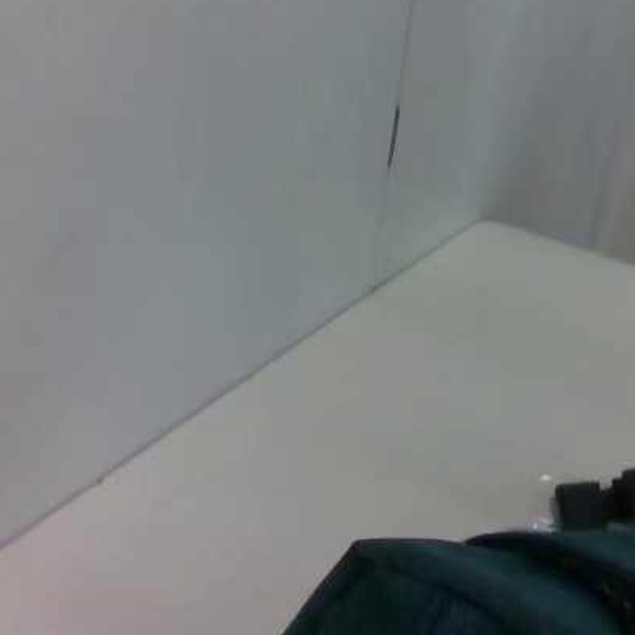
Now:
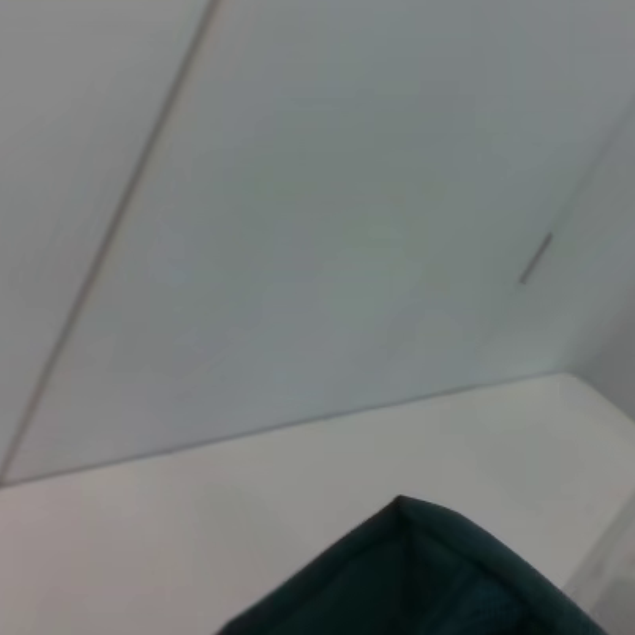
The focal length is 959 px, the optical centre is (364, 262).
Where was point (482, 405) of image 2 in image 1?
[406, 291]
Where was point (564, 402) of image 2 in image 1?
[487, 252]
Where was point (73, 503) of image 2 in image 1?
[19, 571]
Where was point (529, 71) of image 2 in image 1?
out of view
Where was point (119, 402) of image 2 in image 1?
[19, 463]
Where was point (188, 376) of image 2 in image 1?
[81, 408]
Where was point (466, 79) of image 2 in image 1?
[220, 13]
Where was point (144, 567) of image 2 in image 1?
[110, 601]
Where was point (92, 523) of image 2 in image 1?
[45, 582]
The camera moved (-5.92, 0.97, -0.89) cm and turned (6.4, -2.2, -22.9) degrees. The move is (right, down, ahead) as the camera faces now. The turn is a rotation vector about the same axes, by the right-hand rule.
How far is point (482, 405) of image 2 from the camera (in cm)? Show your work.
Match in image 1: (406, 291)
Lens distortion: small
Without the rotation = (406, 291) rotated by (-6.4, 2.2, 22.9) degrees = (407, 418)
Disparity in x = 407 - 482 = -75 px
Pixels from centre = 407 - 364 = 43 px
Depth = (focal length * move right - pixels from centre * move ahead) / disparity = (959 * (-5.92) - 43 * (-0.89)) / (-75) = (-5677.28 - (-38.27)) / (-75) = -5639.01 / (-75) = 75.2 cm
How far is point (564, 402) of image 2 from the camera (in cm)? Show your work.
Match in image 1: (487, 252)
Lens distortion: small
Without the rotation = (487, 252) rotated by (-6.4, 2.2, 22.9) degrees = (498, 414)
Disparity in x = 498 - 564 = -66 px
Pixels from centre = 498 - 364 = 134 px
Depth = (focal length * move right - pixels from centre * move ahead) / disparity = (959 * (-5.92) - 134 * (-0.89)) / (-66) = (-5677.28 - (-119.26)) / (-66) = -5558.02 / (-66) = 84.2 cm
